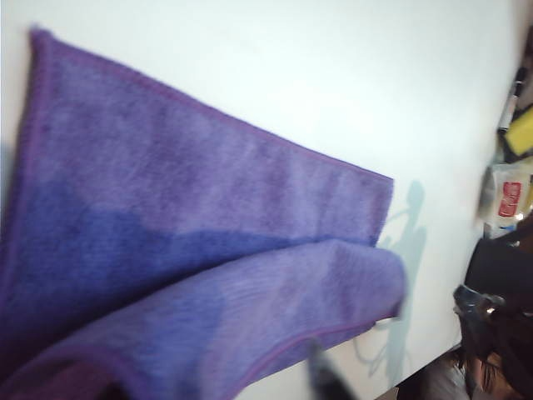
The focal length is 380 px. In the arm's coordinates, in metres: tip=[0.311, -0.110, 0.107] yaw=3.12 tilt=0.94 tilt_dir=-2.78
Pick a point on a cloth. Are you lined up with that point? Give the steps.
Cloth: pixel (181, 243)
Spot straight below the gripper: (90, 275)
Gap right in the picture ~ 0.038 m
Gap up in the picture ~ 0.004 m
Picture right, in the arm's axes = (cos(yaw), sin(yaw)) = (cos(3.12), sin(3.12)) = (-1.000, 0.022)
Picture up, in the arm's axes = (-sin(yaw), cos(yaw)) = (-0.022, -1.000)
Move = gap right * picture right + gap up * picture up = 0.038 * (-1.000, 0.022) + 0.004 * (-0.022, -1.000) = (-0.038, -0.003) m
Goal = tip + move = (0.311, -0.110) + (-0.038, -0.003) = (0.273, -0.113) m
Distance to move = sqrt((-0.038)**2 + (-0.003)**2) = 0.038 m
Lined up (within 0.02 m)? 0.038 >= 0.02, so no
